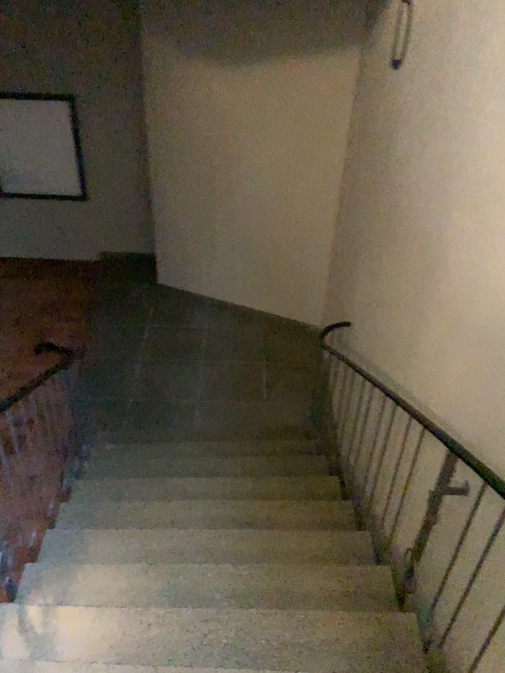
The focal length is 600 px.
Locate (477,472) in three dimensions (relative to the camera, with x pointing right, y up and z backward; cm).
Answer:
(76, -45, -203)

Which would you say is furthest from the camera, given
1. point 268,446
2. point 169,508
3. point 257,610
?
point 268,446

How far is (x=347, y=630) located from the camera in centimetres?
234

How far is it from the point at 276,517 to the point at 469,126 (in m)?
2.12

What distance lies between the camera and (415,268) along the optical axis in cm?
289

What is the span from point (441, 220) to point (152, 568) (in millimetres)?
1986

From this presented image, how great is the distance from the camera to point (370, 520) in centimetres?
324

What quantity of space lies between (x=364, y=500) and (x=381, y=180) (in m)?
1.89

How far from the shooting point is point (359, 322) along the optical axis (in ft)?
13.1

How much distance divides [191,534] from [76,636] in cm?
88

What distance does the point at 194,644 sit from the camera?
7.33ft

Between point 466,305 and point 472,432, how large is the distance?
0.48 m

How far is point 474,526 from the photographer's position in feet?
6.94

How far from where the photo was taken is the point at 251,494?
3518 mm

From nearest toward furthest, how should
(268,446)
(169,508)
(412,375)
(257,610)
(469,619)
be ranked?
(469,619)
(257,610)
(412,375)
(169,508)
(268,446)

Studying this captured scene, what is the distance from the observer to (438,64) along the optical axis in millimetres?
2671

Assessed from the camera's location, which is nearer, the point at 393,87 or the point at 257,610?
the point at 257,610

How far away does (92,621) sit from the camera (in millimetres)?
2313

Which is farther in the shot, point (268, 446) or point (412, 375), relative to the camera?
point (268, 446)

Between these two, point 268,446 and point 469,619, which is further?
point 268,446

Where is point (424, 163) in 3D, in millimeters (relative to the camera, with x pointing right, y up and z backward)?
(796, 802, -2779)

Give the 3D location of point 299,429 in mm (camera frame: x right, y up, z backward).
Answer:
(388, -770, -4998)

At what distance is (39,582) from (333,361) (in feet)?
8.63
